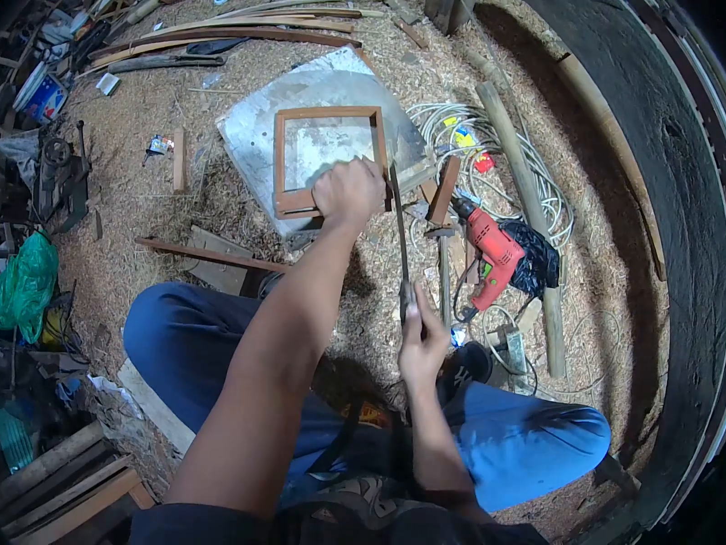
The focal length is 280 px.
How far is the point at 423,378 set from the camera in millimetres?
358

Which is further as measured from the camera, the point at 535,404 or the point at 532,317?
the point at 532,317

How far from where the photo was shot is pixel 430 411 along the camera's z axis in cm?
35.9

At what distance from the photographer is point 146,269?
656 mm

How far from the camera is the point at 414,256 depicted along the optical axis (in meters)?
0.645

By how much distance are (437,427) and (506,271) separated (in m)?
0.381

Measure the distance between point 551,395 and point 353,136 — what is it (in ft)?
2.927

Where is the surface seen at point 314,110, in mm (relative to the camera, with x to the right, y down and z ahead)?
(-80, -283, 423)

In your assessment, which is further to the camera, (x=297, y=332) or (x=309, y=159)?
(x=309, y=159)

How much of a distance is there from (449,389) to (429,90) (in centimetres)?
77.5

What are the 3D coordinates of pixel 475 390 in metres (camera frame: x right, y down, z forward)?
(0.267, 0.271, 0.575)

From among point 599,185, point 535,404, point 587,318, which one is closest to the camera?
point 535,404

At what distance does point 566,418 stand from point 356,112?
0.628 metres

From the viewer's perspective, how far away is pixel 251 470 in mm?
153

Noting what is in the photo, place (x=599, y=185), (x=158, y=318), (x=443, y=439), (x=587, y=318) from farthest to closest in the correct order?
1. (x=587, y=318)
2. (x=599, y=185)
3. (x=443, y=439)
4. (x=158, y=318)

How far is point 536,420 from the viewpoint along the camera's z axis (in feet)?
1.173

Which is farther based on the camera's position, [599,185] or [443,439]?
[599,185]

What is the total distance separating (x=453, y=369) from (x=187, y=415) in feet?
1.964

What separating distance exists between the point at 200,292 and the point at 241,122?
330 mm

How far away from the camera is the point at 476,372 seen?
25.70 inches

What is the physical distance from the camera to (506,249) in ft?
1.821

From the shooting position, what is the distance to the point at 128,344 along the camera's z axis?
0.229 meters

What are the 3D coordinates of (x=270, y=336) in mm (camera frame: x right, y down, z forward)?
(-82, 57, 235)
